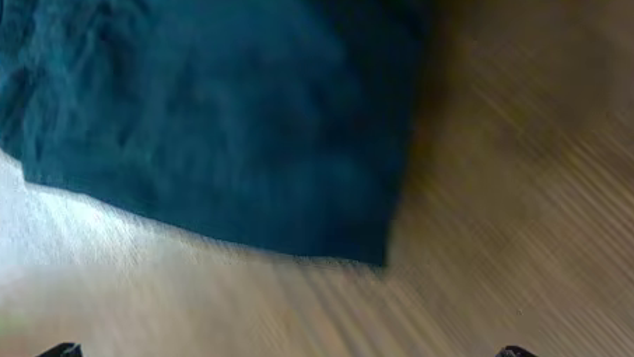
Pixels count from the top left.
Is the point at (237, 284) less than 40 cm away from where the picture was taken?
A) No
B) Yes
B) Yes

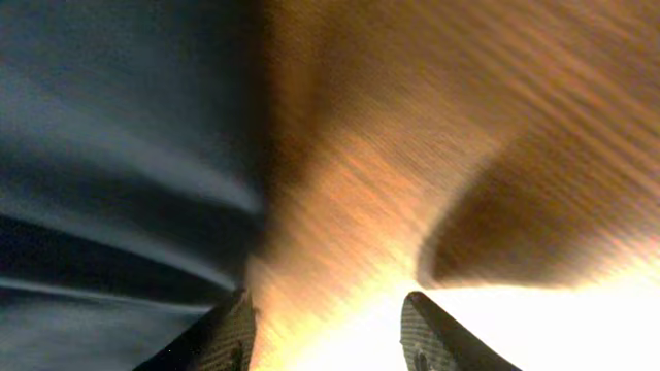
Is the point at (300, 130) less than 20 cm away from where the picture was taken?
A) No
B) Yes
B) Yes

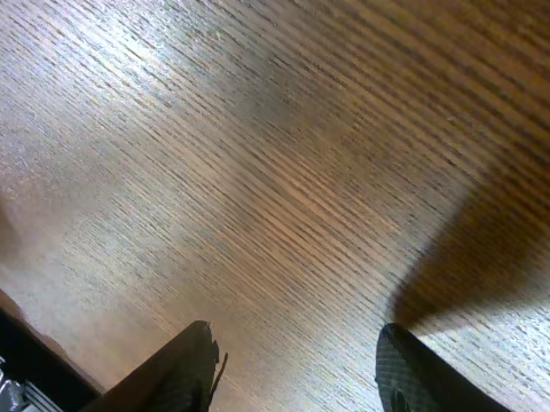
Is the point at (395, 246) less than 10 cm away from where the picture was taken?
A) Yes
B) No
A) Yes

